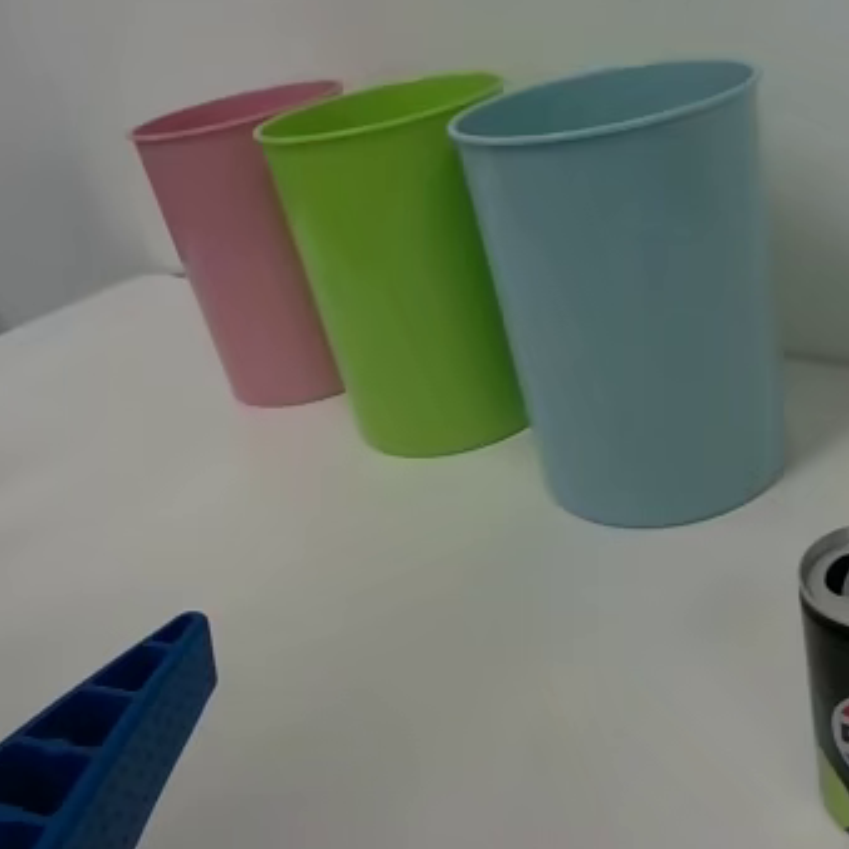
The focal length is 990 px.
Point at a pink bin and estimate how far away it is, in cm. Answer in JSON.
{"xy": [221, 209], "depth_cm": 69.6}
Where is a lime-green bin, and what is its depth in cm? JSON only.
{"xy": [381, 214], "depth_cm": 58.1}
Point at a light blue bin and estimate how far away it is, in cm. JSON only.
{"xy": [627, 254], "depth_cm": 46.9}
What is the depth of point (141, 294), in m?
1.142
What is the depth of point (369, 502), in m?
0.618
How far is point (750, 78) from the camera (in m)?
0.476
